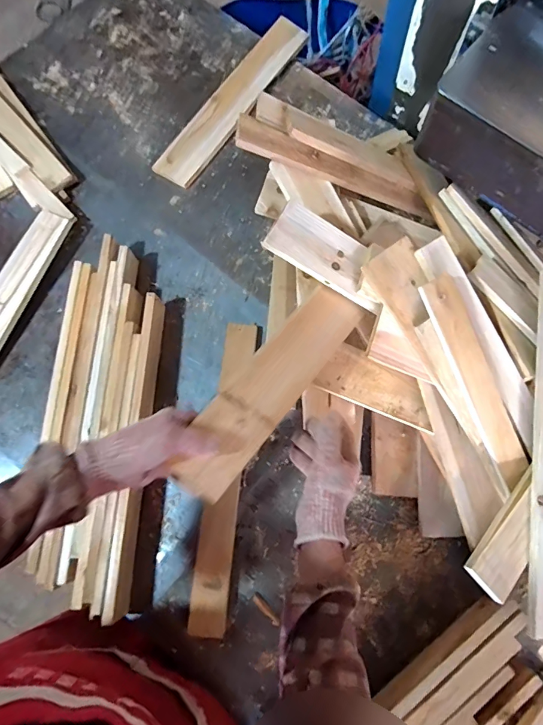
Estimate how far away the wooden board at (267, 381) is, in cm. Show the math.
Opposite edges: (339, 294), (184, 488)
Real size: about 31.8 cm
Apparent size = sqrt((339 - 184)^2 + (488 - 294)^2) = 248 px
Focal length: about 410 px
Depth = focal length * real size / apparent size = 410 * 31.8 / 248 = 52.6 cm
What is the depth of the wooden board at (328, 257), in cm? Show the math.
Opposite edges: (265, 236), (380, 310)
Real size: about 19.4 cm
Apparent size = sqrt((380 - 265)^2 + (310 - 236)^2) = 137 px
Depth = focal length * real size / apparent size = 410 * 19.4 / 137 = 58.1 cm
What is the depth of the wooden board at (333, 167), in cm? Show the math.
Opposite edges: (236, 127), (430, 217)
Real size: about 34.5 cm
Apparent size = sqrt((430 - 236)^2 + (217 - 127)^2) = 214 px
Depth = focal length * real size / apparent size = 410 * 34.5 / 214 = 66.1 cm
